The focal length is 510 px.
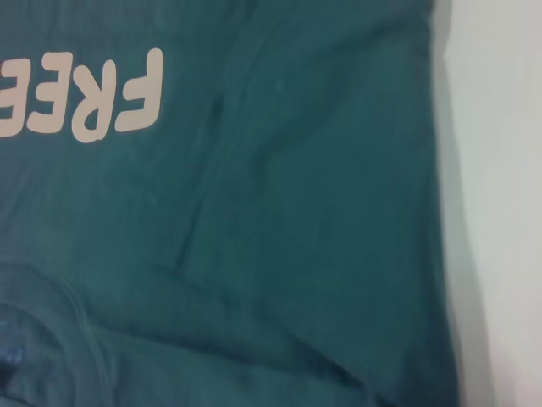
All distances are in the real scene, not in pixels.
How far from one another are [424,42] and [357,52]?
0.030m

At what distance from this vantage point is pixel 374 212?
0.730ft

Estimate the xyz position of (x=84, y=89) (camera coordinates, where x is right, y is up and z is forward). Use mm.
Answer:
(-121, 73, 326)

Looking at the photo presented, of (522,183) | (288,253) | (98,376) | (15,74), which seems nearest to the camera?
(522,183)

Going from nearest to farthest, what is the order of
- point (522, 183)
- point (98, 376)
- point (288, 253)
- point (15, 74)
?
point (522, 183)
point (288, 253)
point (98, 376)
point (15, 74)

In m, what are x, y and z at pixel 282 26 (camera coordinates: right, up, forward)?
(0.003, 0.092, 0.266)

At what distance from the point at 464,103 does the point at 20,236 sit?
10.66 inches

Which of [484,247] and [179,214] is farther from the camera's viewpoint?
[179,214]

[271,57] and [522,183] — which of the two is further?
[271,57]

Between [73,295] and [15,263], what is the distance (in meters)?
0.055

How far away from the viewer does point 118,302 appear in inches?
11.04

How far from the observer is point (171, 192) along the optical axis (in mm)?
279

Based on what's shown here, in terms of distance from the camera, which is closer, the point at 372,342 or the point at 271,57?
the point at 372,342

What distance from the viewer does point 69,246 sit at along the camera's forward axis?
306mm

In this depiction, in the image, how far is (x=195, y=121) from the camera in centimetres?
28.1

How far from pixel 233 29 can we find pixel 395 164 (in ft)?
0.401

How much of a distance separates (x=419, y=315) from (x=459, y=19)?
0.130 meters

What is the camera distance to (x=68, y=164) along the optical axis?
1.051 feet

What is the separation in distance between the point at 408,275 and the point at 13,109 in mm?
290

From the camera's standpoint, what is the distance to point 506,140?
211mm

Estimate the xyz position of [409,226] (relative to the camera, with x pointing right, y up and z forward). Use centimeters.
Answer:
(5.6, -0.9, 21.6)

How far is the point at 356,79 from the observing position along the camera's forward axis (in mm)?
238

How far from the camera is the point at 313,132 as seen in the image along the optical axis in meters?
0.244
